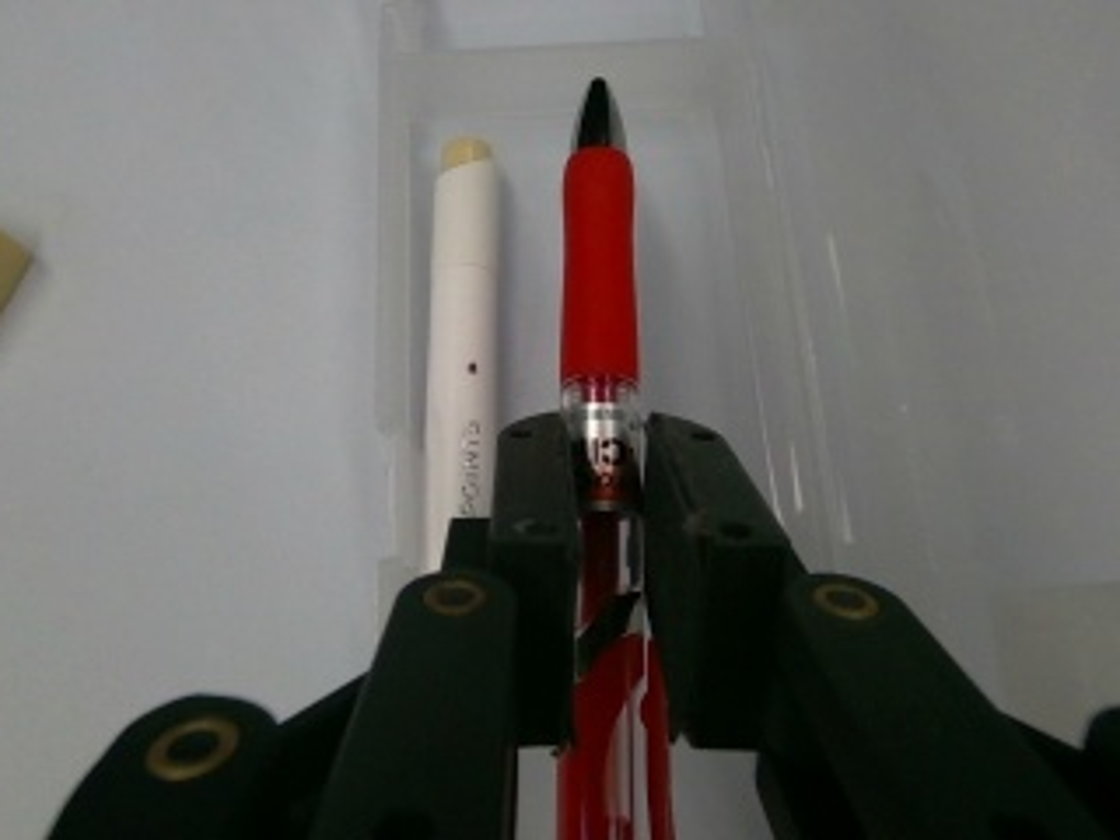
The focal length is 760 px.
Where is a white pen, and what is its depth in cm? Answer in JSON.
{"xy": [463, 236], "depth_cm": 14.1}
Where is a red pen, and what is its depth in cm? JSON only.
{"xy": [614, 761], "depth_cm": 8.3}
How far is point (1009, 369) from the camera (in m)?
0.15
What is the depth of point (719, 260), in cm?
15.4
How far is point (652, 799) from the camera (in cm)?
8.3
